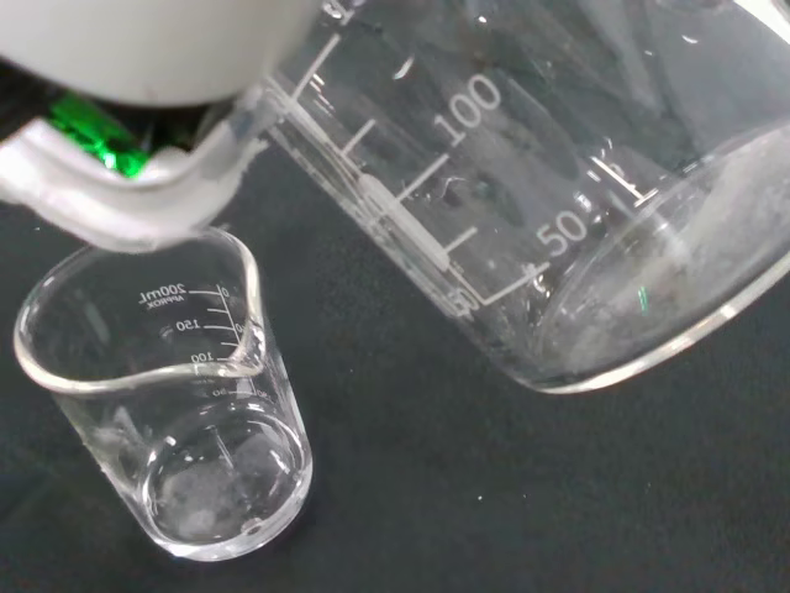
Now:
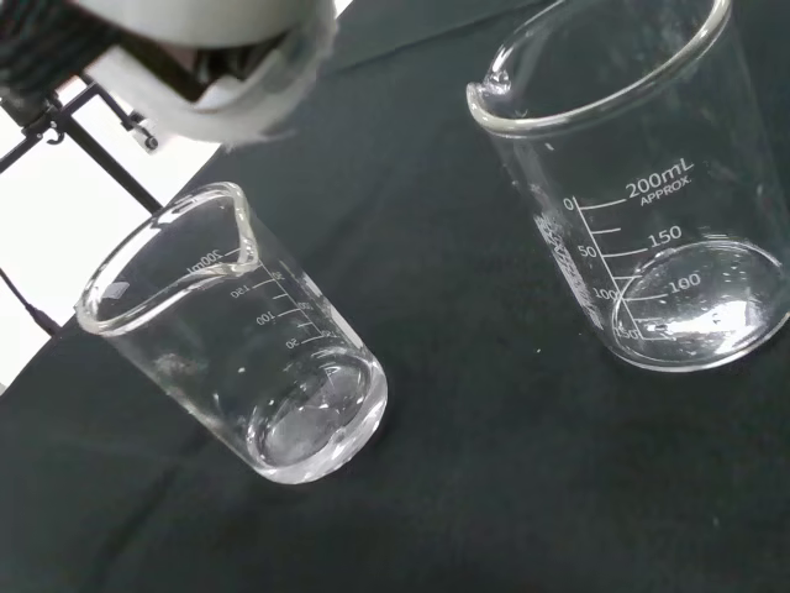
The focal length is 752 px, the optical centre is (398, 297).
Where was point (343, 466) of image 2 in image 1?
[249, 554]
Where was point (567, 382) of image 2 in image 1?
[506, 548]
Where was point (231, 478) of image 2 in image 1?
[106, 516]
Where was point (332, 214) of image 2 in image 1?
[274, 212]
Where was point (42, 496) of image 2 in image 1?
out of view
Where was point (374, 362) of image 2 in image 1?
[307, 444]
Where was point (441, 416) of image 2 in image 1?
[366, 535]
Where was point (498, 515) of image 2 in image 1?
out of view
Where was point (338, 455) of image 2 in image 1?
[247, 543]
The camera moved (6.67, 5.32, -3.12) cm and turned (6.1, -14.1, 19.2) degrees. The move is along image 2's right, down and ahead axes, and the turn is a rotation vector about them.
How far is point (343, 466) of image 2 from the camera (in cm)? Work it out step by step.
Same point in image 1: (249, 554)
Lens distortion: small
With the camera's turn undone = (249, 554) rotated by (-6.1, 14.1, -19.2) degrees = (540, 650)
Disparity in x = 540 - 343 = 197 px
Pixels from centre = 540 - 398 = 142 px
Depth = (focal length * move right - pixels from centre * move ahead) / disparity = (752 * 6.67 - 142 * (-3.12)) / 197 = (5015.84 - (-443.04)) / 197 = 5458.88 / 197 = 27.7 cm
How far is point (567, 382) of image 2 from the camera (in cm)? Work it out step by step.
Same point in image 1: (506, 548)
Lens distortion: small
With the camera's turn undone = (506, 548) rotated by (-6.1, 14.1, -19.2) degrees = (816, 575)
Disparity in x = 816 - 567 = 249 px
Pixels from centre = 816 - 398 = 418 px
Depth = (focal length * move right - pixels from centre * move ahead) / disparity = (752 * 6.67 - 418 * (-3.12)) / 249 = (5015.84 - (-1304.16)) / 249 = 6320 / 249 = 25.4 cm
